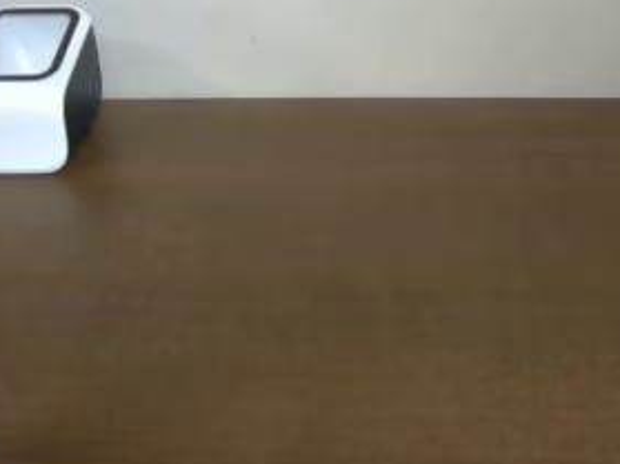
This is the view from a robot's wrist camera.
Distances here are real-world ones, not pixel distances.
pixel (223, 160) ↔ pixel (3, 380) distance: 232 mm
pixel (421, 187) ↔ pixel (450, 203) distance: 27 mm
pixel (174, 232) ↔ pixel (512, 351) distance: 216 mm
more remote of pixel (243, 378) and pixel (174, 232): Pixel (174, 232)
